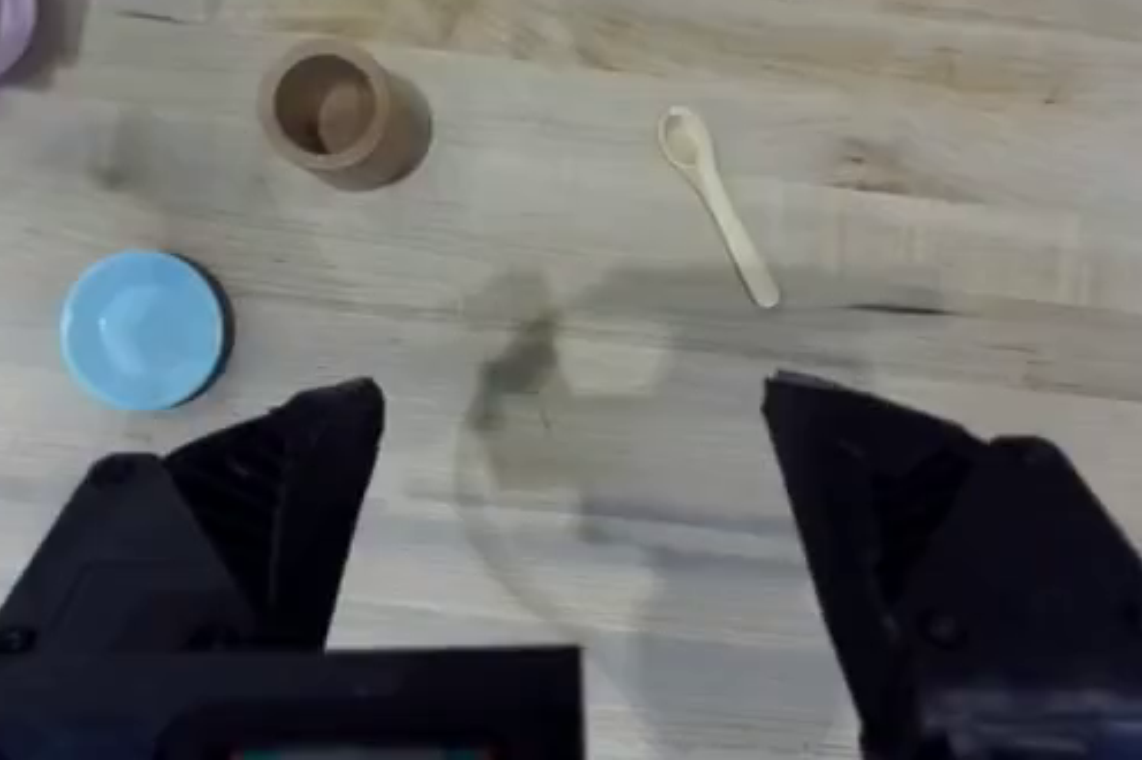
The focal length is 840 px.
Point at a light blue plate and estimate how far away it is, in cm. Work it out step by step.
Location: (146, 330)
Opposite edges: (61, 329), (231, 329)
Apparent span = 231 - 61 = 170 px
Actual span ≈ 8.3 cm
Depth = focal length * actual span / apparent span = 840 * 8.3 / 170 = 41.0 cm
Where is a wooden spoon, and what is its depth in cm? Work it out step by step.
Location: (719, 206)
Opposite edges: (668, 108), (768, 308)
Apparent span = sqrt((768 - 668)^2 + (308 - 108)^2) = 224 px
Actual span ≈ 11.3 cm
Depth = focal length * actual span / apparent span = 840 * 11.3 / 224 = 42.4 cm
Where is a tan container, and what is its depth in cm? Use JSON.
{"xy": [332, 107], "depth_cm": 41.0}
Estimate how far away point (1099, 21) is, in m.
0.433
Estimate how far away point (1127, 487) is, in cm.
43.4
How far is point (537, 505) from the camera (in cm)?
42.8
